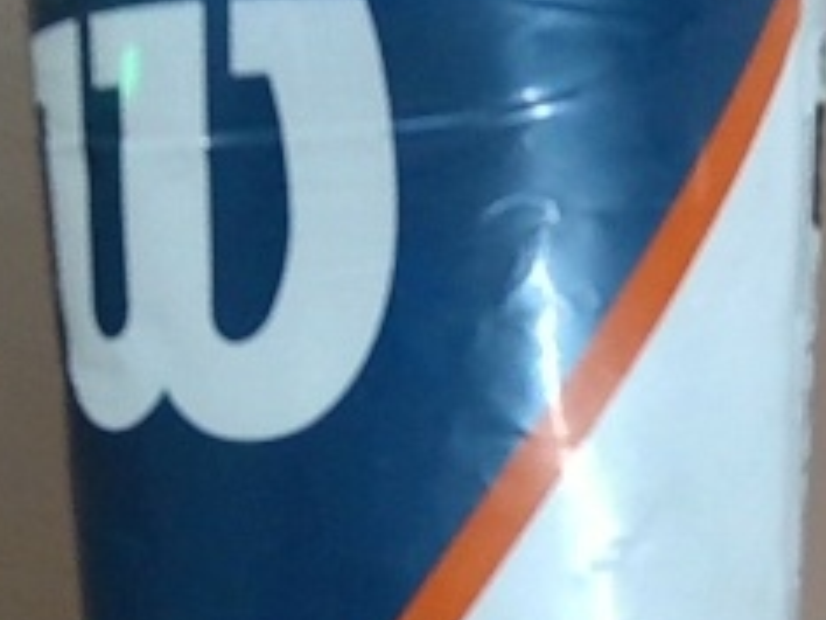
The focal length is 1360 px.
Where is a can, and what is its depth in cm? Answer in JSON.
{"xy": [442, 453], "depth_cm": 8.8}
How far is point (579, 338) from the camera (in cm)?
8.9
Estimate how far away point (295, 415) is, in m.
0.09
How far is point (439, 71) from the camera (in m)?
0.08
